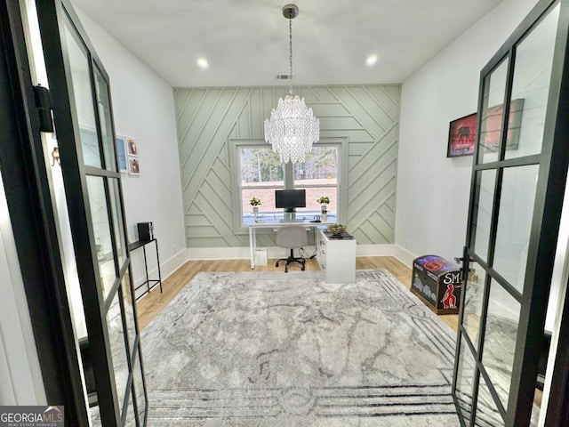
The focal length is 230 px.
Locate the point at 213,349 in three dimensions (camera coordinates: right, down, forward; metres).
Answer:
(-0.62, 1.20, 2.02)

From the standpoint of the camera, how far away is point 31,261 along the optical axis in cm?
60

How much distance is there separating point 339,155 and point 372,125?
763mm

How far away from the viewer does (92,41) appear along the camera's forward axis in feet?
7.36

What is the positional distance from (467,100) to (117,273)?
3.63m

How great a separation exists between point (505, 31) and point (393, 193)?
251 centimetres

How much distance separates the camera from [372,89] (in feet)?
13.1

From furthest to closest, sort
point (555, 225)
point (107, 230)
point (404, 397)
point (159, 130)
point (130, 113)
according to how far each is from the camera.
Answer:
point (159, 130)
point (130, 113)
point (404, 397)
point (107, 230)
point (555, 225)

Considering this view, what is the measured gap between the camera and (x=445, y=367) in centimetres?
177

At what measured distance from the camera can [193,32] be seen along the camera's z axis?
249 cm

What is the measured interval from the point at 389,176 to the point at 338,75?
6.44 feet

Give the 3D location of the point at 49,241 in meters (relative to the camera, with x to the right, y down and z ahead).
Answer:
(-0.65, 0.08, 0.63)

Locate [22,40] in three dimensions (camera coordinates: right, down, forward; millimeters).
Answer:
(-666, -440, 581)

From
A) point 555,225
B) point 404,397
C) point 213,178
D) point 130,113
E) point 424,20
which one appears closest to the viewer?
point 555,225

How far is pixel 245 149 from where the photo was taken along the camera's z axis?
4.23 m

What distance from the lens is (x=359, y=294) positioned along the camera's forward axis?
2898mm

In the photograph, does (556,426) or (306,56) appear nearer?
(556,426)

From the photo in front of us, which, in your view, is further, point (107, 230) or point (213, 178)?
point (213, 178)

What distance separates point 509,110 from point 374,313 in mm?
2119

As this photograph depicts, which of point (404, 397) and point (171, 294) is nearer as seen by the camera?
point (404, 397)

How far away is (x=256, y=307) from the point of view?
2668 millimetres

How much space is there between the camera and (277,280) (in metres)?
3.39

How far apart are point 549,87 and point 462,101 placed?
249 centimetres
